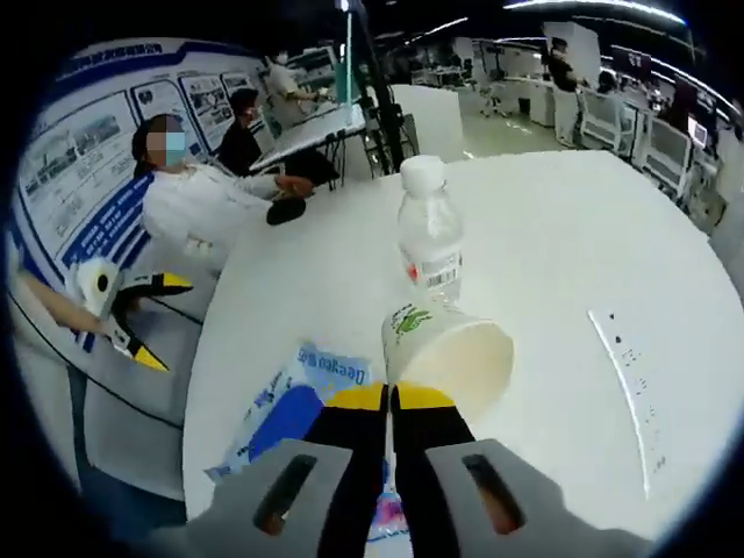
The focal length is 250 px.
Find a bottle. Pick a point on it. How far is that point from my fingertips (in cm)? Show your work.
Where the fingertips would meet: at (403, 372), depth ≈ 12.8 cm
Bottle: at (430, 223), depth ≈ 18.6 cm
Forward = object depth - fingertip depth = 18.6 - 12.8 = 5.8 cm
Right of the fingertips ≈ 2.6 cm
Down from the fingertips ≈ -9.4 cm
Distance = sqrt(forward^2 + right^2 + down^2) = sqrt(5.8^2 + 2.6^2 + (-9.4)^2) = 11.3 cm
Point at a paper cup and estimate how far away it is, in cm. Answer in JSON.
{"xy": [445, 349], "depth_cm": 10.9}
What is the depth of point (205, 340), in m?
0.324
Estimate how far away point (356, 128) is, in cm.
42.5
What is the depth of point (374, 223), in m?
0.430
